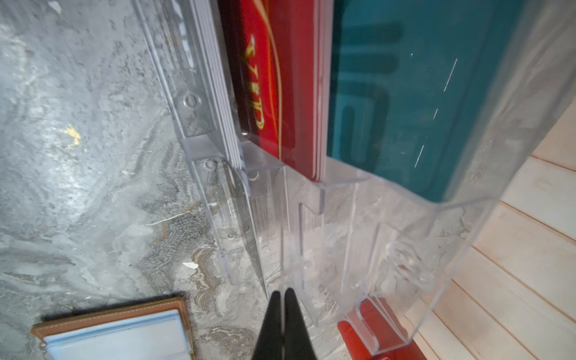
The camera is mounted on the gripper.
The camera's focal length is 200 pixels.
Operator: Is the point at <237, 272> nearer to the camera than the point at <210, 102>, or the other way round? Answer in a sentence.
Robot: For the point at <210, 102> versus the point at <237, 272>, closer to the camera is the point at <210, 102>.
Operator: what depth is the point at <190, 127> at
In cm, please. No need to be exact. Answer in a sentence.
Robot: The depth of the point at <190, 127> is 12 centimeters.
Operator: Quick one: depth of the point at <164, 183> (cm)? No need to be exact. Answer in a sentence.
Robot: The depth of the point at <164, 183> is 13 centimeters.
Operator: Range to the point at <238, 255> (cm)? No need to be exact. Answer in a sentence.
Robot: The depth of the point at <238, 255> is 18 centimeters.
